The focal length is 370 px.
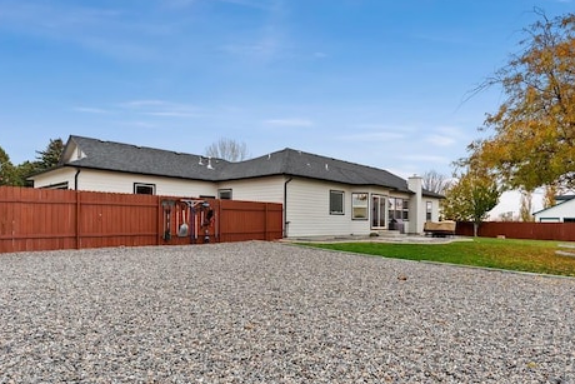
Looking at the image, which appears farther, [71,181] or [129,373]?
[71,181]

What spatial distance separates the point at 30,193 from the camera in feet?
38.5

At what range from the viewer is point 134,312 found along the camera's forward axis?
15.9 feet

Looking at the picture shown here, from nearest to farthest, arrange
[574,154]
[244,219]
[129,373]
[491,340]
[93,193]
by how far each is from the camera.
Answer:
[129,373], [491,340], [574,154], [93,193], [244,219]

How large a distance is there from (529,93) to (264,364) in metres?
12.6

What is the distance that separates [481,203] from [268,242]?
1901 centimetres

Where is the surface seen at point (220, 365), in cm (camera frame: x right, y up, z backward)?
(-56, -149, -313)

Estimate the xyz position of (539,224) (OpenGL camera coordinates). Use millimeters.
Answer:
(18528, -2394, -25556)

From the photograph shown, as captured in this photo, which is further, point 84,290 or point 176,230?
point 176,230

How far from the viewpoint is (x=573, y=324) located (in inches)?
163

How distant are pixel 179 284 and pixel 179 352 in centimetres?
323

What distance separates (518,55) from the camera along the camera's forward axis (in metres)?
12.4

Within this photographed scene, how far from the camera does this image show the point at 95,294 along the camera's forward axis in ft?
19.1

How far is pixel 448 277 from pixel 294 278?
3213 millimetres

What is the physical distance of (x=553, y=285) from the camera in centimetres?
645

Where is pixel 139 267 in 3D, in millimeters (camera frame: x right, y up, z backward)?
(-3289, -1718, -8614)

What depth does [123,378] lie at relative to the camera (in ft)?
9.62

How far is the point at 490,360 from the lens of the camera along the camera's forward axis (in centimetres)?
311

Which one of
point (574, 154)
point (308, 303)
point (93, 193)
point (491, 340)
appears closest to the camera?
point (491, 340)

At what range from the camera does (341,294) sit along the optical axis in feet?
18.9

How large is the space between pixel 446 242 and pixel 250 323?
15.1 m

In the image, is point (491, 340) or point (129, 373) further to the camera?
point (491, 340)

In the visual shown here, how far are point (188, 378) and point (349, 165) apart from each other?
2246 centimetres
